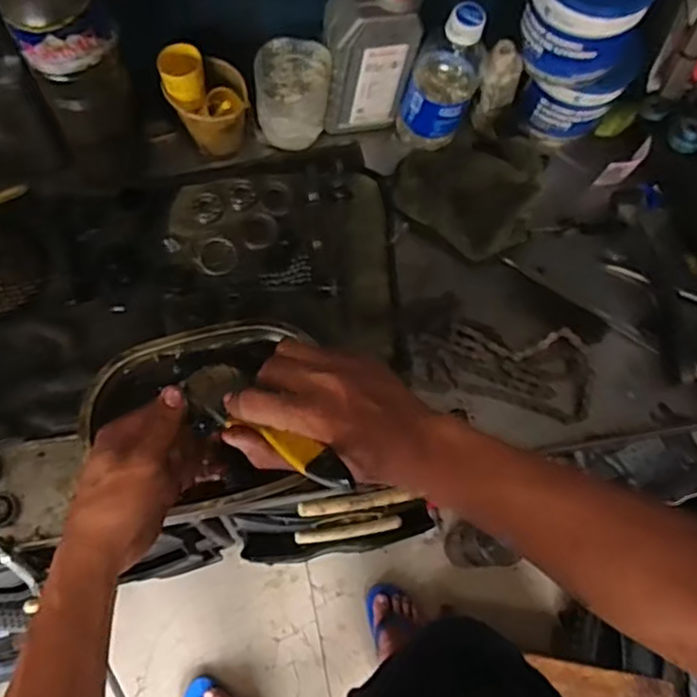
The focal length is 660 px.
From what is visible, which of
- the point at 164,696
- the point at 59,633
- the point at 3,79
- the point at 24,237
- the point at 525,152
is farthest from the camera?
the point at 164,696

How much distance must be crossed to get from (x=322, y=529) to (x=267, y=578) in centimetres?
55.5

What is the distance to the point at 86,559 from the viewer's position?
1.354 ft

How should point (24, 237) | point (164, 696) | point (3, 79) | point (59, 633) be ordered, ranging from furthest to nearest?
point (164, 696) → point (24, 237) → point (3, 79) → point (59, 633)

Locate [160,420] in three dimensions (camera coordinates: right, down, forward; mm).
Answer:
(-136, 52, 473)

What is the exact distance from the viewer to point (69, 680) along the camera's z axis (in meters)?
0.376

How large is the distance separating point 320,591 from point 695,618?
1065 millimetres

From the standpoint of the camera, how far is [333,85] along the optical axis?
0.634 meters

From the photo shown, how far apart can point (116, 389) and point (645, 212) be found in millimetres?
524

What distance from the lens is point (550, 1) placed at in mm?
585

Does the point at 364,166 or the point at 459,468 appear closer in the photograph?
the point at 459,468

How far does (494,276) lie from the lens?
67.6 cm

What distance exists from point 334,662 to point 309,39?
3.748 feet

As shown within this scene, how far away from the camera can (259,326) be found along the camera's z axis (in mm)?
584

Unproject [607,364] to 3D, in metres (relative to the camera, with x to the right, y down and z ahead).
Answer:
(0.241, 0.016, 0.644)

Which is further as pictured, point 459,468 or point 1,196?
point 1,196

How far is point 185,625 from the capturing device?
51.07 inches

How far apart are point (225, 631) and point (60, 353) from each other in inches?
35.70

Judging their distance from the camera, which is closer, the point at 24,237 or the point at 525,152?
the point at 24,237

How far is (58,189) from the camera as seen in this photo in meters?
0.645

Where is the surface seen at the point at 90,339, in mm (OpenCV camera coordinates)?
(-241, -8, 604)

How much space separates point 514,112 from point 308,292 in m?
0.295

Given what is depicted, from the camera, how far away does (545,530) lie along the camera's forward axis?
0.422m
